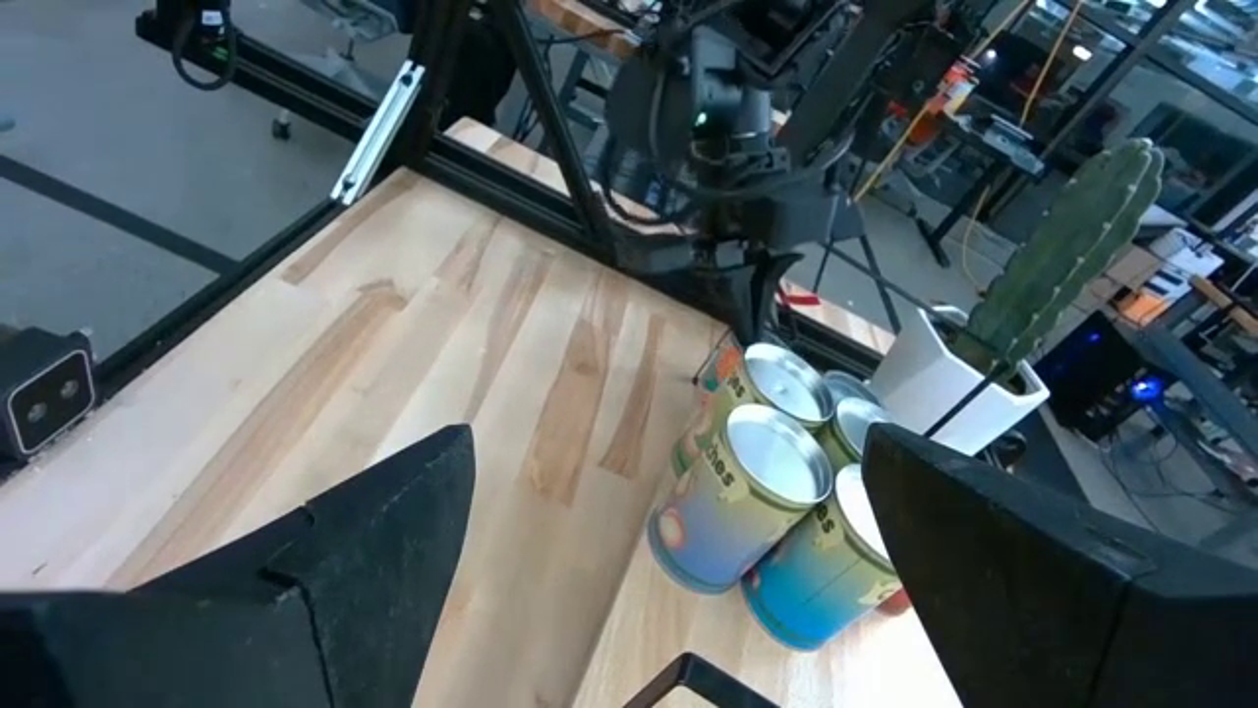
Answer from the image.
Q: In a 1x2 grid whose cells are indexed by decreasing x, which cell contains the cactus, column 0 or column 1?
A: column 0
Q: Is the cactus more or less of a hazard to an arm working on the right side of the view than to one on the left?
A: more
